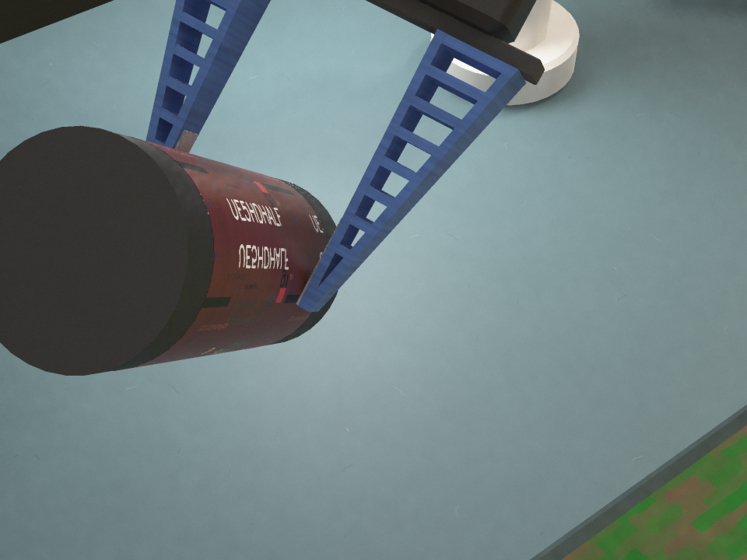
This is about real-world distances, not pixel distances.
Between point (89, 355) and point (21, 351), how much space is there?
0.061ft

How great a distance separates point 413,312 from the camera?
0.67m

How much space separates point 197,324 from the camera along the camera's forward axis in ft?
0.85

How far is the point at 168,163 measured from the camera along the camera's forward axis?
25.0 cm

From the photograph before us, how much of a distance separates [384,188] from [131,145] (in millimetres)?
508

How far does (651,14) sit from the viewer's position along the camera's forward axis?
87.8cm

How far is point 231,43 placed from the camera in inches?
13.16

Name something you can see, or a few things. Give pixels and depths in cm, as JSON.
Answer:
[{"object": "bottle", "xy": [147, 253], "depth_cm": 24.3}]

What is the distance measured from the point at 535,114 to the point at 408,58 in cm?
12.1

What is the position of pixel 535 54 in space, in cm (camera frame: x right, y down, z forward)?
(12.4, -17.3, 78.9)

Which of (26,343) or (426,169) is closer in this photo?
(26,343)

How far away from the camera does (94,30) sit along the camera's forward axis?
0.88m

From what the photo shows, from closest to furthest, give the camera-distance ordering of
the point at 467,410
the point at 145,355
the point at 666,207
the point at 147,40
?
the point at 145,355 < the point at 467,410 < the point at 666,207 < the point at 147,40

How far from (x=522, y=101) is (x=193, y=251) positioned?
590 millimetres

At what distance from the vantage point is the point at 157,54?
0.85 meters

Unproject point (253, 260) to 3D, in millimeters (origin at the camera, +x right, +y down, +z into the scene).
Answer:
(-33, -5, 280)

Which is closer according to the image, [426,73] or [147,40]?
[426,73]

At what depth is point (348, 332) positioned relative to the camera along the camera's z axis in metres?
0.66
